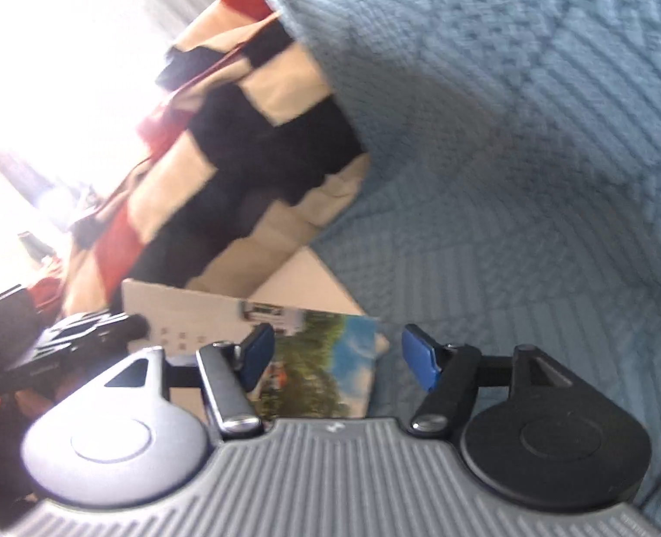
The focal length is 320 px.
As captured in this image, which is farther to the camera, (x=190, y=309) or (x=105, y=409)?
(x=190, y=309)

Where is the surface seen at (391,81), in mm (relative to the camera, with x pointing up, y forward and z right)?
(134, 200, 44)

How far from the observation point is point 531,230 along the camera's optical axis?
180mm

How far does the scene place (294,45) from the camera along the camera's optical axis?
0.287 meters

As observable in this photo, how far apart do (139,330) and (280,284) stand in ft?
0.506

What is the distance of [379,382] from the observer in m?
0.202

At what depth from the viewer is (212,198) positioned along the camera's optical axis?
298mm

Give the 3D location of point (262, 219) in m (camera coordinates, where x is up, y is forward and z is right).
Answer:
(0.049, 0.317, -0.069)

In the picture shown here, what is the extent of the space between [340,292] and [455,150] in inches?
5.70

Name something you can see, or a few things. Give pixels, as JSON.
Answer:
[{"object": "postcard", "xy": [314, 354]}]

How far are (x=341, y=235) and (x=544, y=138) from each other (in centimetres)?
21.4

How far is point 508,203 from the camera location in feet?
0.638

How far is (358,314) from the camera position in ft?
0.797

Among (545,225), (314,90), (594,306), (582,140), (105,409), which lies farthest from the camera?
(314,90)

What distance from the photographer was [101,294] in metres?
0.308

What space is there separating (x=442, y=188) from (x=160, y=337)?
25.2cm

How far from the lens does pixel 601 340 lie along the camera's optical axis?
0.403 feet

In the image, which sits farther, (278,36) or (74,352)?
(278,36)
